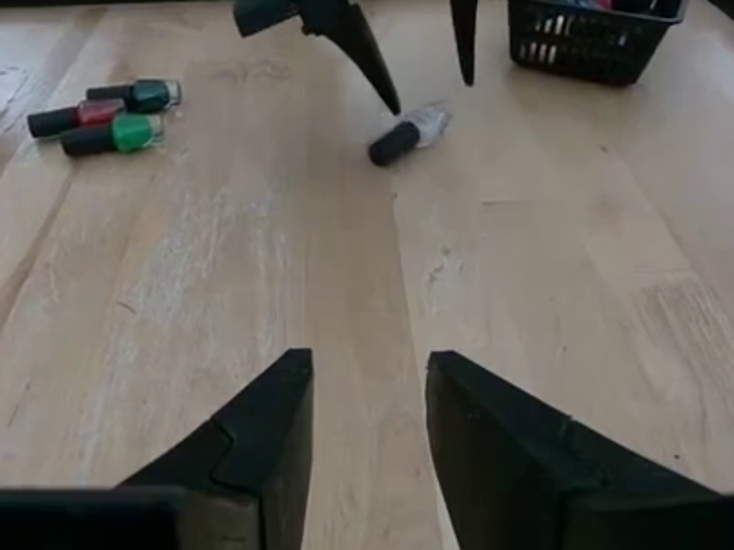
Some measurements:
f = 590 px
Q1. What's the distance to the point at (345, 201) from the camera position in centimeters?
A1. Around 32.7 cm.

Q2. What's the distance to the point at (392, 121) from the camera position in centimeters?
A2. Around 38.8 cm.

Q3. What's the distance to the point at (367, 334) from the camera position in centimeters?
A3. Around 26.1 cm.

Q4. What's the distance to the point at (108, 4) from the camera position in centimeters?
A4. Around 52.7 cm.

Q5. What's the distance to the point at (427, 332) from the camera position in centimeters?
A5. Around 26.3 cm.

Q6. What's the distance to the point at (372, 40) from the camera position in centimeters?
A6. Around 34.2 cm.

